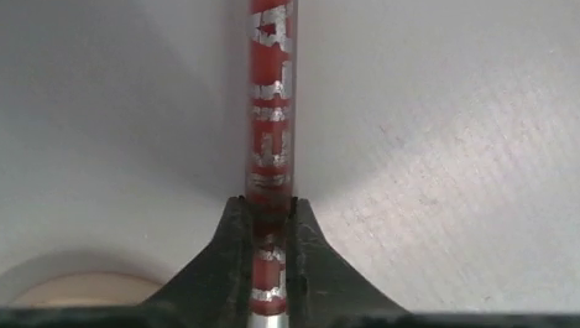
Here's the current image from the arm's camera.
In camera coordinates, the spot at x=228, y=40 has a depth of 13.8 centimeters.
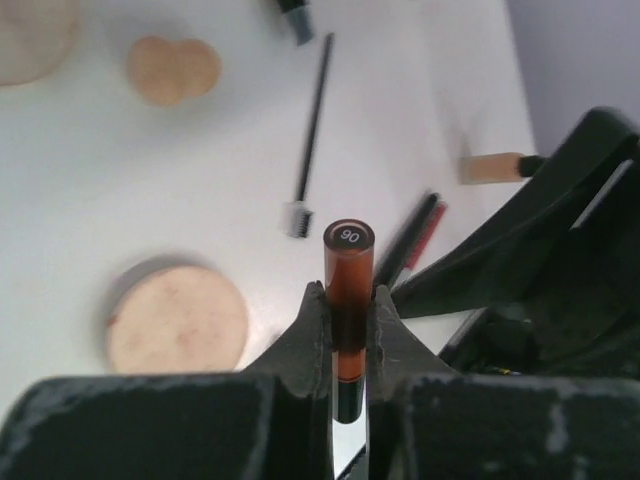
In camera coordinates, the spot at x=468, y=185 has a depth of 50.5 centimeters.
